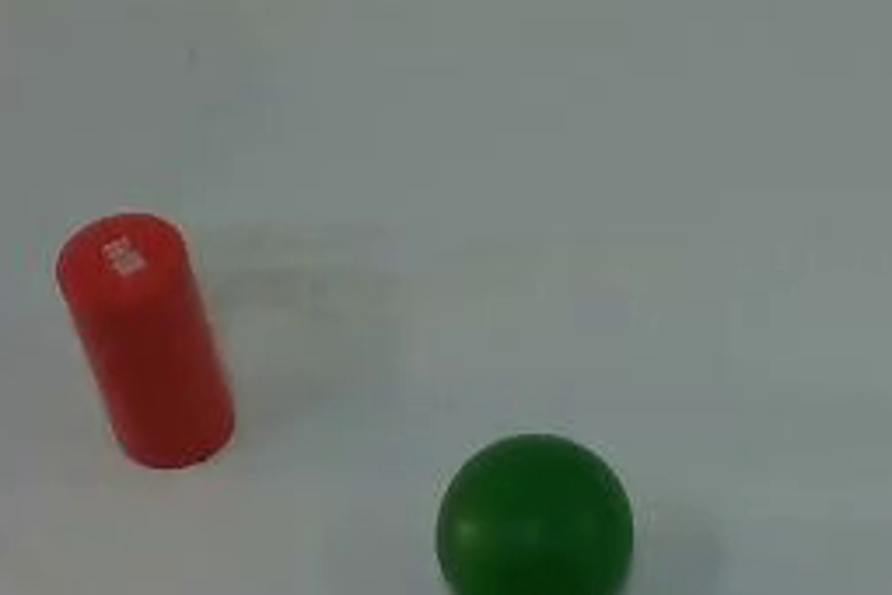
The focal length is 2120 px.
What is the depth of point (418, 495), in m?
0.503
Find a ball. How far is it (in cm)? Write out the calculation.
Pixel: (533, 523)
Endpoints: (435, 532), (631, 532)
Apparent size = 631 - 435 = 196 px
Physical size ≈ 4.2 cm
Distance from the camera = focal length × physical size / apparent size = 2120 × 4.2 / 196 = 45.4 cm
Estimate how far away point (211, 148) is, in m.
0.585
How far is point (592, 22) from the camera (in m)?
0.614
